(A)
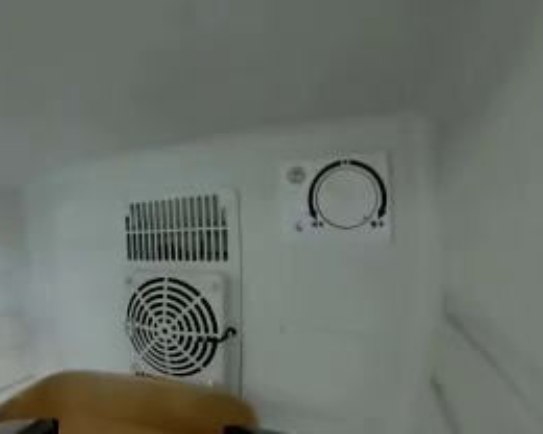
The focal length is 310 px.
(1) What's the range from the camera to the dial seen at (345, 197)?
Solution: 0.204 m
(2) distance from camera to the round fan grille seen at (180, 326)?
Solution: 0.211 m
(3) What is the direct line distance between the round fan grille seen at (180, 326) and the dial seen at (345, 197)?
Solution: 0.138 m
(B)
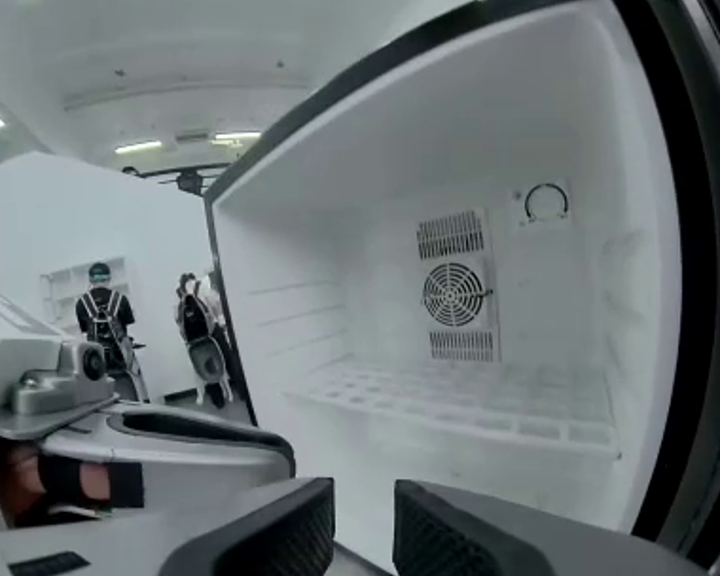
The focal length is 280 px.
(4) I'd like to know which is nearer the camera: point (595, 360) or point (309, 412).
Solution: Point (595, 360)
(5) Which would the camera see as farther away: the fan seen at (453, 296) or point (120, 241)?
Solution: Point (120, 241)
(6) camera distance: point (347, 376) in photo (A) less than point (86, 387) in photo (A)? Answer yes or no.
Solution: No
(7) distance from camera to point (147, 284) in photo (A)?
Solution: 0.222 m
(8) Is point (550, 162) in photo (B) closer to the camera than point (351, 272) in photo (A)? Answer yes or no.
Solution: No
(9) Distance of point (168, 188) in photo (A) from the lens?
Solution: 0.229 m
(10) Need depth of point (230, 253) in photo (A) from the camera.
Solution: 0.219 m
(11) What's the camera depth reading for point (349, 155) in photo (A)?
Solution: 0.204 m
